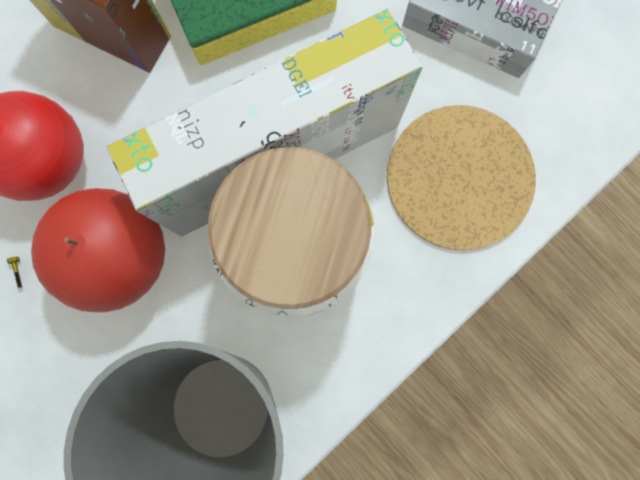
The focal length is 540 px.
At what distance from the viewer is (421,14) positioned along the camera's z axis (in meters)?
0.338

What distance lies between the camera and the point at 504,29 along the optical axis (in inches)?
12.99

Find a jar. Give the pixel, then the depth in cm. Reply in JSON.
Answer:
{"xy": [290, 231], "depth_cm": 24.5}

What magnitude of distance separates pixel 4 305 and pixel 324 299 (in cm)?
21.9

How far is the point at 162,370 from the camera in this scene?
0.276 metres

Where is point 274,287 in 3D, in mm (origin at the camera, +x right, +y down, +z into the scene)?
(-20, 21, 242)

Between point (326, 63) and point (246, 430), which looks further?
point (246, 430)

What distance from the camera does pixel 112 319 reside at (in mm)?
333

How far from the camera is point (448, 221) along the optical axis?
338 millimetres

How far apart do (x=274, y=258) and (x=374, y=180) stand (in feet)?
0.411

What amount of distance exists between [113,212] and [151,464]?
131 millimetres

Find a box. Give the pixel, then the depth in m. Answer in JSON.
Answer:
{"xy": [268, 113], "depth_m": 0.261}

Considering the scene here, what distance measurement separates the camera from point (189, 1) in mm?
331

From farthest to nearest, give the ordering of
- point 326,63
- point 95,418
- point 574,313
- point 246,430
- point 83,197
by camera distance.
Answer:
point 574,313, point 246,430, point 83,197, point 326,63, point 95,418

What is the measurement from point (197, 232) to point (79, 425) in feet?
0.478

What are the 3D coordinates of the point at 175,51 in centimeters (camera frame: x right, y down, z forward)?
(-9.6, -12.5, 35.7)

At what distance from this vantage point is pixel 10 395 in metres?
0.326

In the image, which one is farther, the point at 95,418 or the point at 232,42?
the point at 232,42

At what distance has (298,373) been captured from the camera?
1.078 ft
